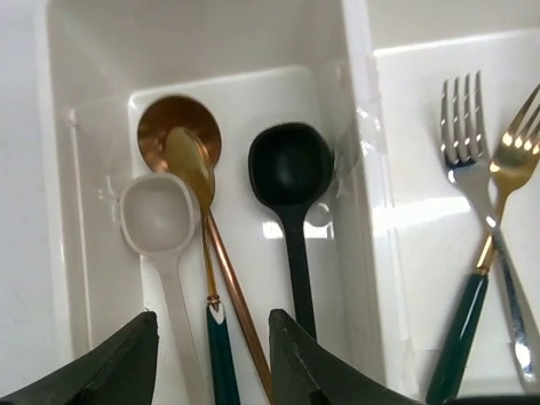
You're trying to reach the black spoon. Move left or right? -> right
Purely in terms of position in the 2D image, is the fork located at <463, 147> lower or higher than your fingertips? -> higher
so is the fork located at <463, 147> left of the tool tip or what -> no
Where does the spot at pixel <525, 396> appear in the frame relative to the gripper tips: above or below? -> below
